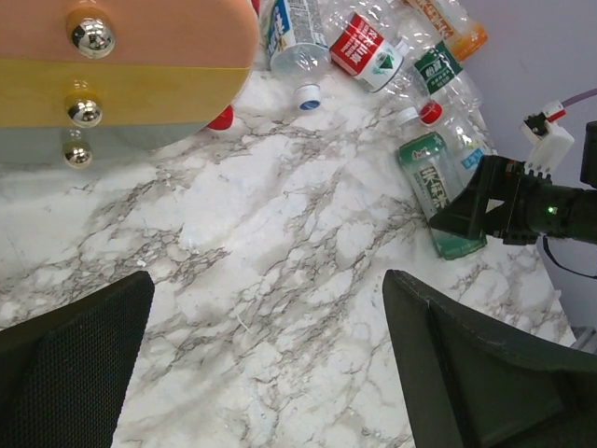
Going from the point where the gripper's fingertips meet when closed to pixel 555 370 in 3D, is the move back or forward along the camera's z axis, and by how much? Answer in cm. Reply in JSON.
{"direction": "back", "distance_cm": 8.9}

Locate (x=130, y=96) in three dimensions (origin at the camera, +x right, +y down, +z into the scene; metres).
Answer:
(-0.114, -0.086, 0.270)

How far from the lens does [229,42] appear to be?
25.0 centimetres

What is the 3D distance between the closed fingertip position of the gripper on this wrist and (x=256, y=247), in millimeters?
304

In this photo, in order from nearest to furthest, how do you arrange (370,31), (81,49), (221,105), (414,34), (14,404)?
(14,404), (81,49), (221,105), (370,31), (414,34)

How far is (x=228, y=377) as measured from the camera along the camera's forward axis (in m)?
0.401

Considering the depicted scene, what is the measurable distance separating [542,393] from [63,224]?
387mm

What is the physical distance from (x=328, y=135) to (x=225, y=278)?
0.792 feet

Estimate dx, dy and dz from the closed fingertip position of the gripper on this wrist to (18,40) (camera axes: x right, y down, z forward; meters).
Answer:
(-0.128, -0.112, 0.047)

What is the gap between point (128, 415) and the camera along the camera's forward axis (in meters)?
0.348

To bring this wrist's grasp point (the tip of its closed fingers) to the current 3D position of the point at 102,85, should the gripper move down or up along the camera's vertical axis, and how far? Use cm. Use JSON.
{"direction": "up", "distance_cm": 10.7}

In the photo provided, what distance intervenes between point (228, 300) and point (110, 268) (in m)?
0.119

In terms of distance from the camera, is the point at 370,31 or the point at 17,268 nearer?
the point at 17,268

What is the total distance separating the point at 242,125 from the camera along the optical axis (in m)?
0.477

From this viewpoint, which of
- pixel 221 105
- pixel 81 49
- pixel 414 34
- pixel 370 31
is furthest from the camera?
pixel 414 34

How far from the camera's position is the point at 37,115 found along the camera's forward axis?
26.0cm

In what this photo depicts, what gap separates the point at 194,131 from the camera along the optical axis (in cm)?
35.8

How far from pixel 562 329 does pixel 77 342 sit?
82.7cm

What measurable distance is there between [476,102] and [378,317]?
37.7 centimetres

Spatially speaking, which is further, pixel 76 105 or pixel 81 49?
pixel 76 105

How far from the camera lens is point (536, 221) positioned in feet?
1.505

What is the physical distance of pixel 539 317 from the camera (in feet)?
2.270

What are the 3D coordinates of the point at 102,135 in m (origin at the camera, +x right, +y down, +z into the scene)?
(-0.157, -0.070, 0.317)

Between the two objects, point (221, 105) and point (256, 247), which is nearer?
point (221, 105)

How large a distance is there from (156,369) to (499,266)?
21.71 inches

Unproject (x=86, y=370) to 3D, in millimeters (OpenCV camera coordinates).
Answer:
(-53, 36, 98)

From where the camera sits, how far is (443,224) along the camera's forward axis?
0.531 metres
